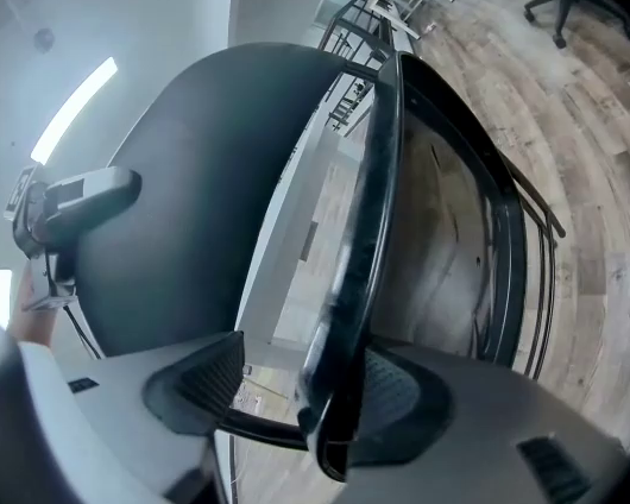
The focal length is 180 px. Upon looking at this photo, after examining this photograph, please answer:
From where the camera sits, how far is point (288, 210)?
0.301 m

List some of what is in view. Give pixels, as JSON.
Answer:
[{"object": "dark panel", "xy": [182, 183]}, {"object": "black frame tube", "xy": [369, 245]}]

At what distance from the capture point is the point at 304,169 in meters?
0.315

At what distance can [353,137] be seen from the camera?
2.417 m

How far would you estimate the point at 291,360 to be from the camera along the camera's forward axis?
326mm

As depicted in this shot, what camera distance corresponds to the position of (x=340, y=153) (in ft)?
1.350

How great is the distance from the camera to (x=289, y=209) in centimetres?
30.2
